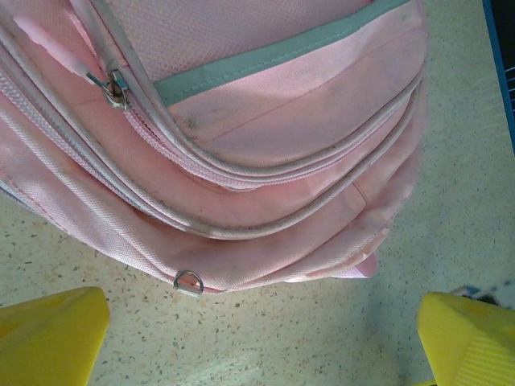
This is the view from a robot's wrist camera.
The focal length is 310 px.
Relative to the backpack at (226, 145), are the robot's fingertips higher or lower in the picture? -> lower
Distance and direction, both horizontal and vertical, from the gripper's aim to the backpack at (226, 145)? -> left: 0.015 m, up: 0.031 m
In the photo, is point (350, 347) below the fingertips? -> yes
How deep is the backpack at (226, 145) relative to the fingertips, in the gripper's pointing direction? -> 0.059 m
